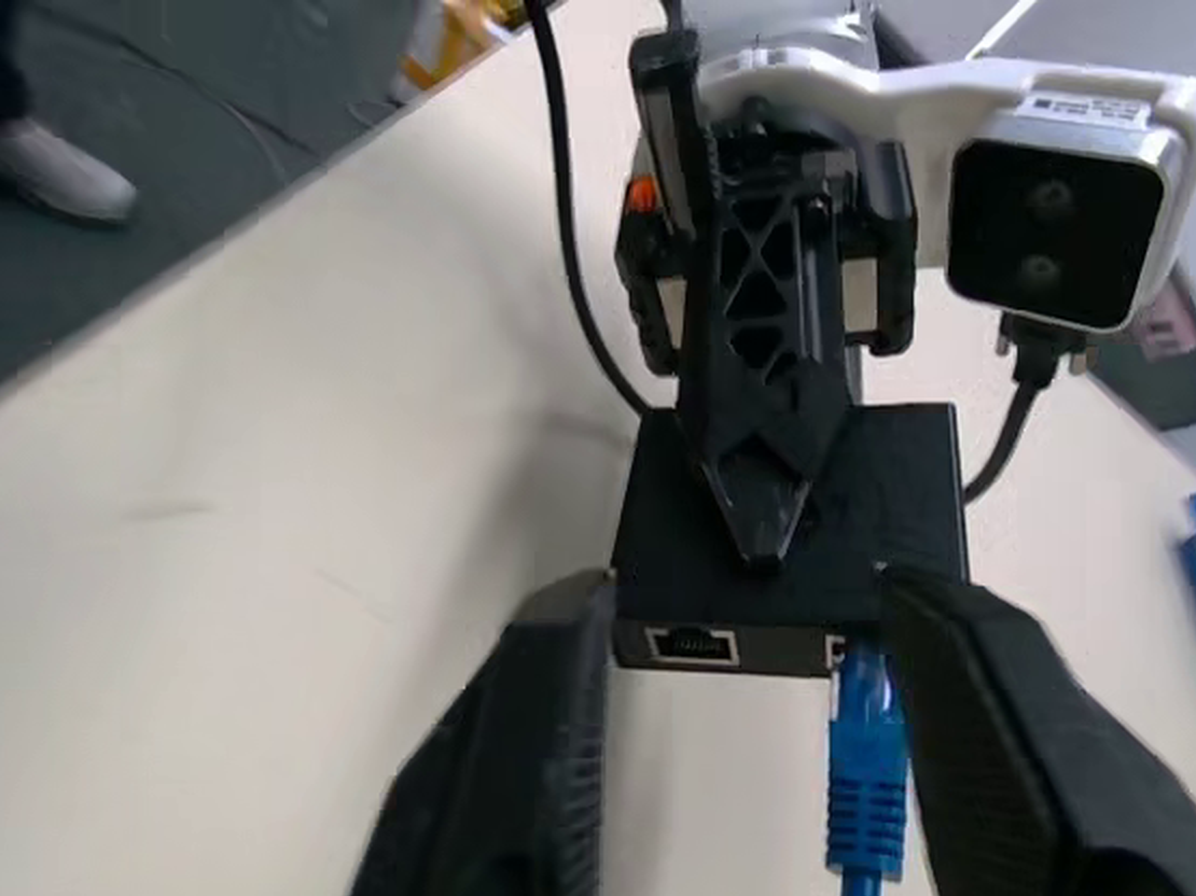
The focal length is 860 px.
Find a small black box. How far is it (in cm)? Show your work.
Position in the image: (694, 612)
Edges: (616, 545), (963, 537)
Apparent span = √((963 − 616)² + (545 − 537)²) = 347 px
Real span ≈ 5.6 cm
Depth = focal length × real span ÷ apparent span = 860 × 5.6 ÷ 347 = 13.9 cm
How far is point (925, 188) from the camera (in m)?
0.186
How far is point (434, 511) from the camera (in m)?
0.242
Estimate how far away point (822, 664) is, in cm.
14.0
